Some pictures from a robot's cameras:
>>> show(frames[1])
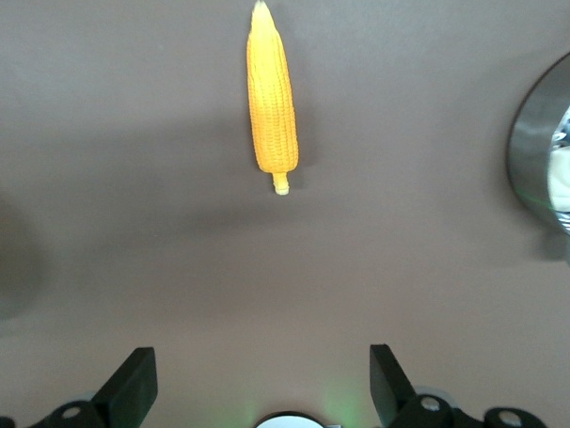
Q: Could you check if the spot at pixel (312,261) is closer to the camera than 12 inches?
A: no
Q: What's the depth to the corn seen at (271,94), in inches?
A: 15.6
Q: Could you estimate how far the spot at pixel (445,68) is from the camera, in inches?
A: 16.2
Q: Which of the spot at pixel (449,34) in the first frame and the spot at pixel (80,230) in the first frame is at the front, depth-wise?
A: spot at pixel (449,34) in the first frame
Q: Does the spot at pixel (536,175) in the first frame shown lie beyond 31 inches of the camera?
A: no
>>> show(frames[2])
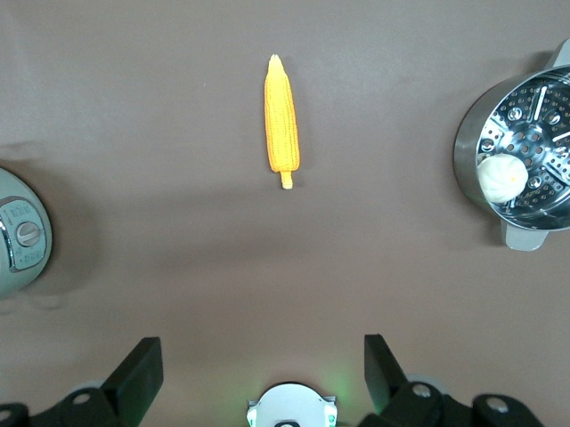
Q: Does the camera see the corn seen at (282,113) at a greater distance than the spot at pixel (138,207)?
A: no
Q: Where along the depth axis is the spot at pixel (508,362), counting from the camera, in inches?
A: 26.2
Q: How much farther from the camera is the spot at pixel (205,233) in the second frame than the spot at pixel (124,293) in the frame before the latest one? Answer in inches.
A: 3.4
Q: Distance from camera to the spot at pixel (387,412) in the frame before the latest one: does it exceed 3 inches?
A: yes
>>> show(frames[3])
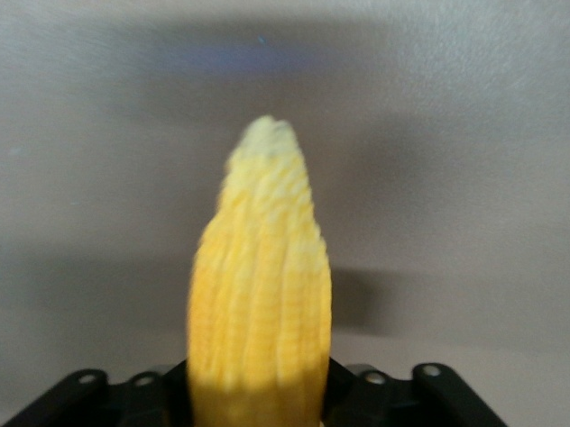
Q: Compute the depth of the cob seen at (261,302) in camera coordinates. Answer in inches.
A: 3.9
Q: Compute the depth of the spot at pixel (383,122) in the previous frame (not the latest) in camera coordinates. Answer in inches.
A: 22.3
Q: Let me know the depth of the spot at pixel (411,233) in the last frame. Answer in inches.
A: 5.7
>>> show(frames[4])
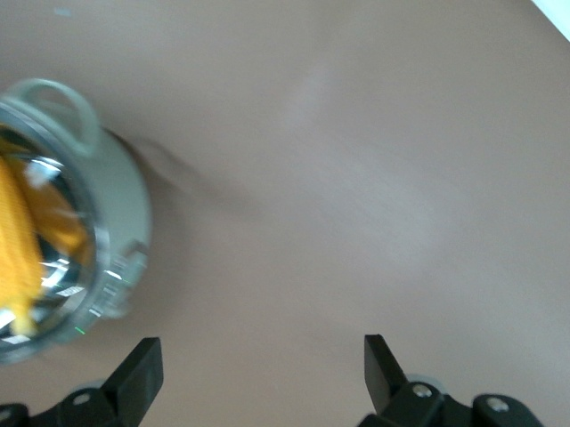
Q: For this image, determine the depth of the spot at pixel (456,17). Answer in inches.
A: 16.0
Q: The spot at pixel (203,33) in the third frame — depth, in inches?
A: 4.9
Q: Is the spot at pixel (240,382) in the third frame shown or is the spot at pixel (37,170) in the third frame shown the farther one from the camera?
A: spot at pixel (37,170) in the third frame shown
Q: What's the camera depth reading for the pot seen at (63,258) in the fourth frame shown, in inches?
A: 13.0
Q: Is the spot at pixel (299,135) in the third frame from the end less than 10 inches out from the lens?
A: no
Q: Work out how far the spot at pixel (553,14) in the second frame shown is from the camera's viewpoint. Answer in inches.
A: 20.2
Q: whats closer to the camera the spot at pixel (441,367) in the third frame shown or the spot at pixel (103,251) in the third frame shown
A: spot at pixel (441,367) in the third frame shown
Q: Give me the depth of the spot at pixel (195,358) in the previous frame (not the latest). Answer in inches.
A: 4.1
